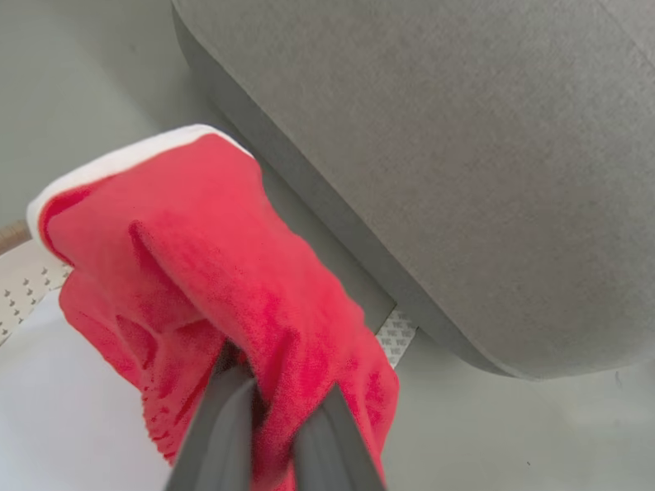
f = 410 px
> How far from the camera would you say point x=282, y=121 is, in centimetres?
Estimated at 39 cm.
> Tell me the distance from the viewpoint to point x=625, y=469. (in centimetres)
63 cm from the camera.
> Is point x=257, y=36 nearer to the camera than point x=439, y=319, or the other way round?
It looks like point x=257, y=36 is nearer.
